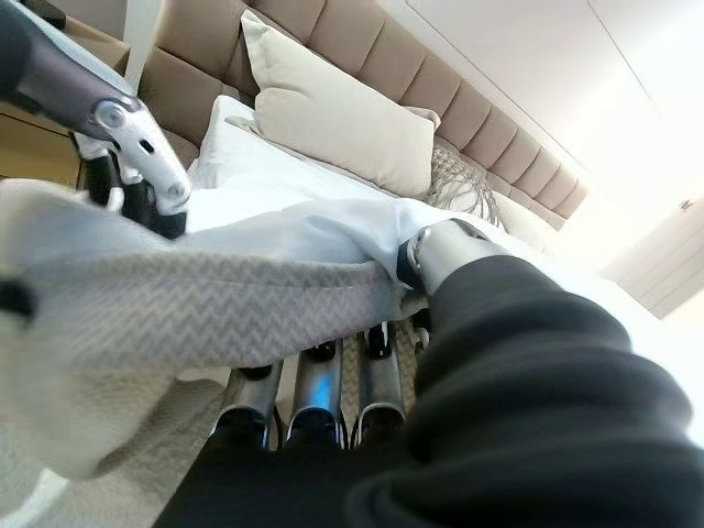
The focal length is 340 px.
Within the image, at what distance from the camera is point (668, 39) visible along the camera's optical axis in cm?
141.3

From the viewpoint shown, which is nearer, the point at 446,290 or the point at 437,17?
the point at 446,290

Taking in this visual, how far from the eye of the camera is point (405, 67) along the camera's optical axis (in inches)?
44.06

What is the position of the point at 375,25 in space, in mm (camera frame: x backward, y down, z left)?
(-1017, -743, -69)

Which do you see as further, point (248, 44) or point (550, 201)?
point (550, 201)

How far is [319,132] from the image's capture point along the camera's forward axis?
0.85m

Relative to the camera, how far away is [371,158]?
0.93 metres

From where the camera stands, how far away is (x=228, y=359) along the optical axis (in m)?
0.09

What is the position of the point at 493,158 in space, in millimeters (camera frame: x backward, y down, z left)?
(-1441, -480, -601)

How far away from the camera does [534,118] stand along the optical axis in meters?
1.53

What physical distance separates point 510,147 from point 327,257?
1587 mm

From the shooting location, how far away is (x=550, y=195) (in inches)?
65.29

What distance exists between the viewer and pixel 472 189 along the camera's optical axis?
43.62 inches

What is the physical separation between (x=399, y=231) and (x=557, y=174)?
1825 mm

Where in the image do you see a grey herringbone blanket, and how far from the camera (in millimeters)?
(164, 309), 85 millimeters

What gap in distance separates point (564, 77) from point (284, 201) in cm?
152.5

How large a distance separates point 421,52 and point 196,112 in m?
0.74
